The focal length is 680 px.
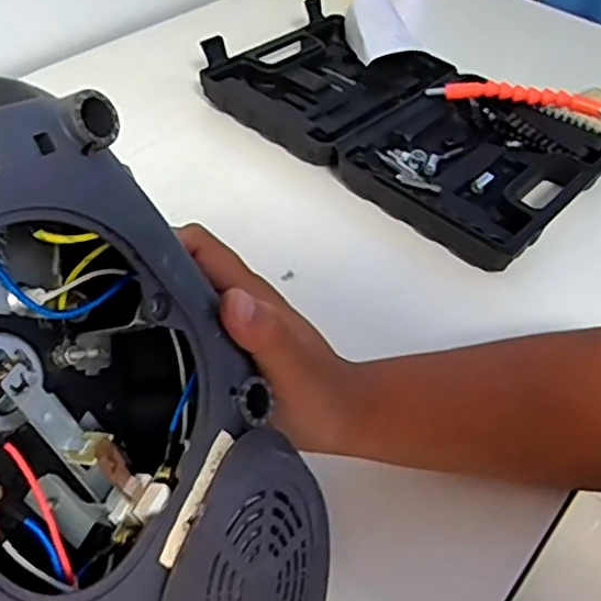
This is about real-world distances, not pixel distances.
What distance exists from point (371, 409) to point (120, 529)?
137 mm

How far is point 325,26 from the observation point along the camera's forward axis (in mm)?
733

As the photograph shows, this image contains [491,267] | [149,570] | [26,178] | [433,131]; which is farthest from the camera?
[433,131]

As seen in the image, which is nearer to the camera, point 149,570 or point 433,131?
point 149,570

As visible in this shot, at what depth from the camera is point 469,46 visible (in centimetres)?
98.0

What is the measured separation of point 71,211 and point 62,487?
0.333 ft

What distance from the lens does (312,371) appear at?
0.293 metres

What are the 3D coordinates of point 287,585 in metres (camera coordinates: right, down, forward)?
(-0.006, 0.116, 0.290)

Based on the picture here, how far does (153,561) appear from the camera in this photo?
22.5 cm

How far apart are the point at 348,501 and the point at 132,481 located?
0.198 metres

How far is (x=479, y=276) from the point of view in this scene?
52.5 cm

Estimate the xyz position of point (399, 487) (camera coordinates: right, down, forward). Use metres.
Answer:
(0.058, 0.109, 0.411)

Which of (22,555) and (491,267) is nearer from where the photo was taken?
(22,555)

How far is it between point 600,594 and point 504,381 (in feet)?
3.681

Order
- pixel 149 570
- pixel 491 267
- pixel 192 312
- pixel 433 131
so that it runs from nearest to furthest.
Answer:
pixel 149 570 → pixel 192 312 → pixel 491 267 → pixel 433 131

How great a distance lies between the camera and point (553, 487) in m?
0.384

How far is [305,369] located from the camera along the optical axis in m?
0.288

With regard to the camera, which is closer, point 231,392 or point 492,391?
point 231,392

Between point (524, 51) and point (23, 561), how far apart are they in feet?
3.070

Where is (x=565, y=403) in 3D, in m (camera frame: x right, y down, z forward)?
(0.132, 0.051, 0.349)

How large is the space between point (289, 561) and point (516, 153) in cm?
45.1

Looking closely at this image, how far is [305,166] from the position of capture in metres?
0.596

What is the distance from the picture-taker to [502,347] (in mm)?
380
